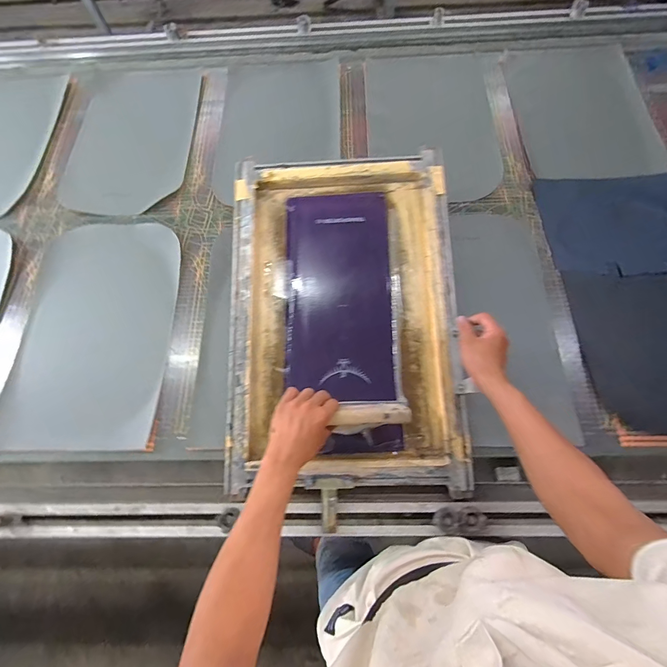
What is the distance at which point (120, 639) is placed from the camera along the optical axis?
1.203 meters

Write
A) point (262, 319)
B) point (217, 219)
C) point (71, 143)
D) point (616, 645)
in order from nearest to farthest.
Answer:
point (616, 645) < point (262, 319) < point (217, 219) < point (71, 143)

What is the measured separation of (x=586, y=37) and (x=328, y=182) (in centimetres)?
86.2

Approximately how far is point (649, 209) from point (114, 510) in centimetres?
125.6

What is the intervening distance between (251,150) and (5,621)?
1.748 m

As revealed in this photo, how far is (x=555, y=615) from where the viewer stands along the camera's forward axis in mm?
253

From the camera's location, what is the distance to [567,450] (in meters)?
0.444

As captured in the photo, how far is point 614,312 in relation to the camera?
2.554 ft

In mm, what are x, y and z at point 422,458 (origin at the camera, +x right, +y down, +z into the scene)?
(159, 223, 618)

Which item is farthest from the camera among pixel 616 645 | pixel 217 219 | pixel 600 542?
pixel 217 219

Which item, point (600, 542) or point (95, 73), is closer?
point (600, 542)

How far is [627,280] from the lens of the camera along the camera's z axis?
29.28 inches

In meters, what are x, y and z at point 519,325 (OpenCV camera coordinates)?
(0.402, -0.017, 0.750)

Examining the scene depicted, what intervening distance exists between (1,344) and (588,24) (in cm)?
161.2

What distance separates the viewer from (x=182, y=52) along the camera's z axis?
1006mm

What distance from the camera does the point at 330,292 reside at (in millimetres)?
689

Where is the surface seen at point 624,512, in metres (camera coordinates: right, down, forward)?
(0.320, 0.197, 0.381)

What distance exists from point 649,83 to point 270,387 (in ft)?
3.917

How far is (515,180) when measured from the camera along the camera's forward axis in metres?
0.831

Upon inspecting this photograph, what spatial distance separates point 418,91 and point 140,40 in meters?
0.827

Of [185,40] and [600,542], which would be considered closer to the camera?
[600,542]

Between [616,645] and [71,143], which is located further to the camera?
[71,143]

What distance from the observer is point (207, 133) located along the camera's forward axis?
36.23 inches
